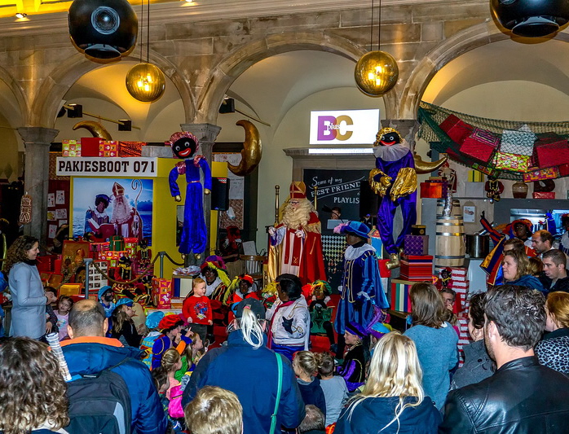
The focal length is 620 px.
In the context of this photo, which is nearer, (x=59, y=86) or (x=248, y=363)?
(x=248, y=363)

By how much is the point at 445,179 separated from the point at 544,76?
332 centimetres

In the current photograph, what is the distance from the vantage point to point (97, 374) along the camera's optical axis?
2422 mm

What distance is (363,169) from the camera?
1316 cm

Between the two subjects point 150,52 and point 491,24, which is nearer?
point 491,24

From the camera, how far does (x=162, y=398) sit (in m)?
3.78

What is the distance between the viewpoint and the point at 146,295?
851 centimetres

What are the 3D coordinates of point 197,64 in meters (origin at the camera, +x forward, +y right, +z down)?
(9.23, -1.29, -2.26)

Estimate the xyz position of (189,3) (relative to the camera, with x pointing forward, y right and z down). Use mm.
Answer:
(9047, -1382, -3108)

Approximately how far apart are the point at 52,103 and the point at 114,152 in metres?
1.24

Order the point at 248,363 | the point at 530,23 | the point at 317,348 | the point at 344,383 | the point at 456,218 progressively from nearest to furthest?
the point at 248,363
the point at 530,23
the point at 344,383
the point at 317,348
the point at 456,218

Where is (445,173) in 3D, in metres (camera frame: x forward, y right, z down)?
(9.62, 2.49, -0.68)

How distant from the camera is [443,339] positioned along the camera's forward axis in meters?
3.48

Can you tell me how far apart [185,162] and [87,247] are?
2172mm

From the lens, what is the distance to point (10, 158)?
1617 cm

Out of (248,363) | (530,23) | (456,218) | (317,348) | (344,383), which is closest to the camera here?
(248,363)

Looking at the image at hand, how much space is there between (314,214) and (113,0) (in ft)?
18.5

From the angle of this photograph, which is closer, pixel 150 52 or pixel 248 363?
pixel 248 363

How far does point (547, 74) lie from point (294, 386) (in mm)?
9738

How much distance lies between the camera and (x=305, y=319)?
5.42m

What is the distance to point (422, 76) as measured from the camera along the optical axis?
812cm

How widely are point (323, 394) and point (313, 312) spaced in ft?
11.7

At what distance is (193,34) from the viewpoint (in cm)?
922
